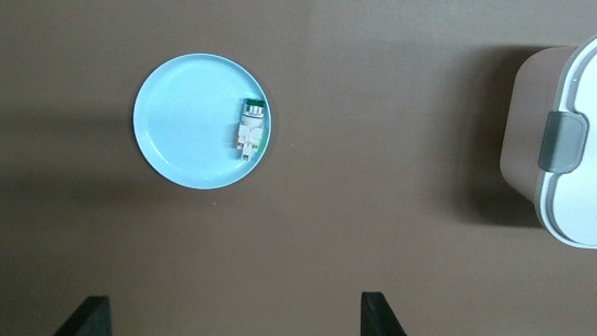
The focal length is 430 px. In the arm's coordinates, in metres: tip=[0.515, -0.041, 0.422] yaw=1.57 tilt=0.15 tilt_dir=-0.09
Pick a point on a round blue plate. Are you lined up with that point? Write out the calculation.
Round blue plate: at (187, 112)
Spot straight below the gripper: (260, 118)
Offset right in the image ~ -0.100 m
Offset up in the image ~ 0.006 m
Image right, in the arm's axes = (cos(yaw), sin(yaw)) = (cos(1.57), sin(1.57)) = (0.001, 1.000)
Image up, in the arm's axes = (-sin(yaw), cos(yaw)) = (-1.000, 0.001)
Move = offset right * image right + offset up * image up = -0.100 * (0.001, 1.000) + 0.006 * (-1.000, 0.001) = (-0.006, -0.100) m
Target = tip + move = (0.515, -0.041) + (-0.006, -0.100) = (0.509, -0.141) m
Length of the move = sqrt((-0.006)**2 + (-0.100)**2) = 0.100 m
Lined up (within 0.02 m)? 0.100 >= 0.02, so no
